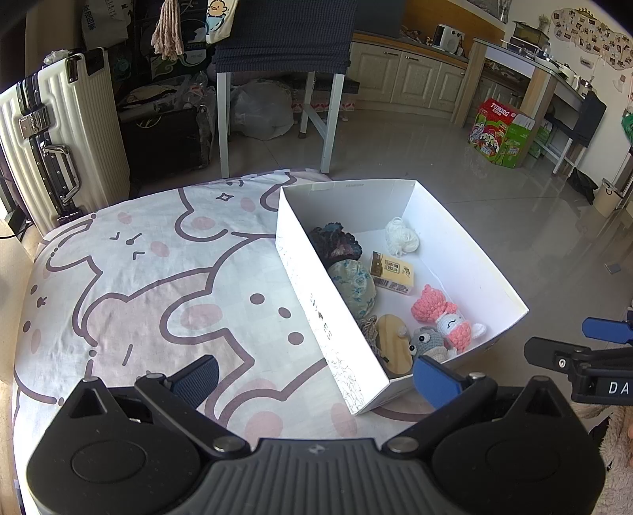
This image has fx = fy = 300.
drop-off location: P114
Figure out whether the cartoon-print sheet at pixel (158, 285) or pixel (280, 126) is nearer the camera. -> The nearer to the camera, of pixel (280, 126) and the cartoon-print sheet at pixel (158, 285), is the cartoon-print sheet at pixel (158, 285).
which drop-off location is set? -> P114
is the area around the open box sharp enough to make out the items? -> Yes, reasonably sharp
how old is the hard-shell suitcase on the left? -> Can't tell its age from a photo.
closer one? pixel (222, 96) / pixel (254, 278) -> In the comparison between pixel (222, 96) and pixel (254, 278), the closer to the camera is pixel (254, 278).
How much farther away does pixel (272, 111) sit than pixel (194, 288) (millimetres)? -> From the camera, pixel (272, 111) is more distant than pixel (194, 288) by 630 millimeters.
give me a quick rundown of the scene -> An open white box holding crocheted toys and other small items sits on a cartoon-print sheet, with black gripper jaws with blue tips in the foreground. A ribbed hard-shell suitcase stands on the left. Behind are a chair, a shiny tiled floor and a kitchen area with cabinets.
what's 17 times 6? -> 102
